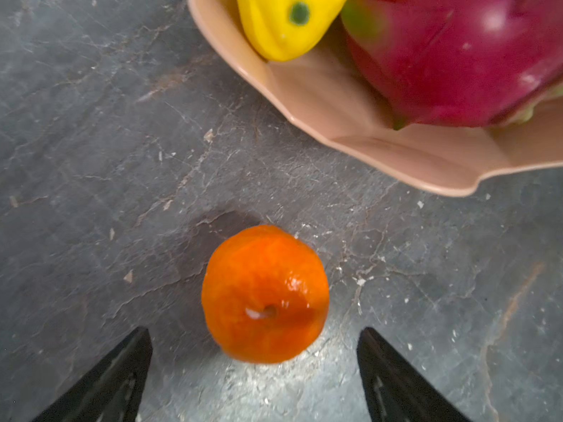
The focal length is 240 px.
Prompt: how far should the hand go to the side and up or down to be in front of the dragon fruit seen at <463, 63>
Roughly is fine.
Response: 0.08m to the right, then 0.09m up

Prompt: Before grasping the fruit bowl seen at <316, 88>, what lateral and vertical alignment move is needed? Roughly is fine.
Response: 0.04m to the right, then 0.08m up

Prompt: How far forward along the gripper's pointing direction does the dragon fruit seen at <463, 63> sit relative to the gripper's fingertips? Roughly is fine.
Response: 0.04m

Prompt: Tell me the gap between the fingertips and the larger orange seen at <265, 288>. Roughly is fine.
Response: 0.02m

